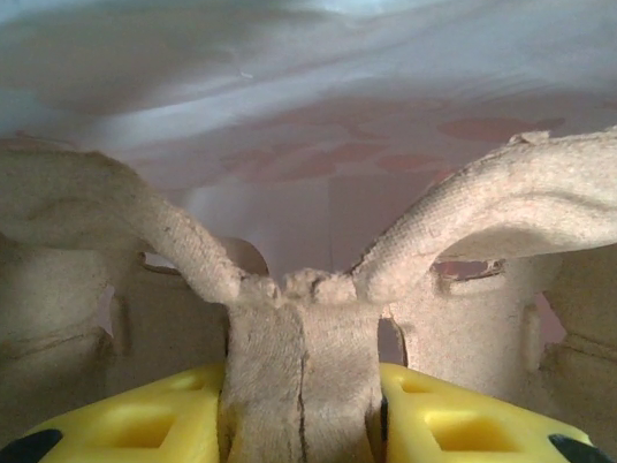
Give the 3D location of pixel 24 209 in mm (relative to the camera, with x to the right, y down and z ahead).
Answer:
(-45, -4, 70)

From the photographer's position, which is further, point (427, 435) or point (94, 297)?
point (94, 297)

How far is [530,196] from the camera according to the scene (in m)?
0.07

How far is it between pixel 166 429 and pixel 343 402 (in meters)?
0.03

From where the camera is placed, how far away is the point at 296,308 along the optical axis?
0.219ft

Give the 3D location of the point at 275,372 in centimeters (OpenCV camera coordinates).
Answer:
(-0.5, 2.1, 6.7)

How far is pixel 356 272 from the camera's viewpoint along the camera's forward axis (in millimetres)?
65

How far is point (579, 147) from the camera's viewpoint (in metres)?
0.06

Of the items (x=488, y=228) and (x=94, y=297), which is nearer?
(x=488, y=228)

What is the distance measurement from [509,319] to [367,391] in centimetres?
6.6

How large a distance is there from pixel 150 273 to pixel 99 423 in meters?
0.04

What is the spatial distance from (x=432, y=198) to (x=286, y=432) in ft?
0.13

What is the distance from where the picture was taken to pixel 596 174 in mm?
66

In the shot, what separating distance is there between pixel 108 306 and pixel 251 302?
6.0 centimetres

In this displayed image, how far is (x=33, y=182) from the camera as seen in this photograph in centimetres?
6.6

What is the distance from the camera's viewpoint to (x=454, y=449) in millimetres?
71

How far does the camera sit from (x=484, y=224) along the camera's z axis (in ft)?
0.22

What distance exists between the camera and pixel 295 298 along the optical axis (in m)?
0.07

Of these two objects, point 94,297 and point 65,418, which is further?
point 94,297

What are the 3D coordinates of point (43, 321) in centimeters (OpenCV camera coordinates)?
(-6.1, 2.1, 10.1)
